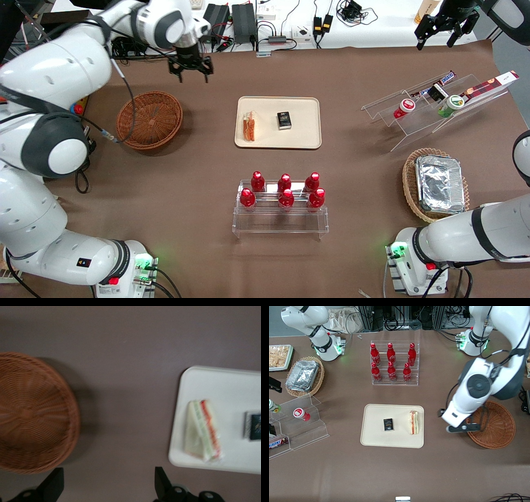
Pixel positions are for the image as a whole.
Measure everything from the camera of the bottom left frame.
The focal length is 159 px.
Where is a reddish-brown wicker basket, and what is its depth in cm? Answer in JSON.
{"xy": [28, 412], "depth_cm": 40.2}
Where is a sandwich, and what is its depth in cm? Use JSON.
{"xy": [202, 430], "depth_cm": 41.1}
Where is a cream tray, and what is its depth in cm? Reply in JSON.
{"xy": [228, 387], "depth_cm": 39.1}
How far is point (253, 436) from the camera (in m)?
0.405
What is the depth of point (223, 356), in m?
0.378
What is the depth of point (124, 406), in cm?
40.8
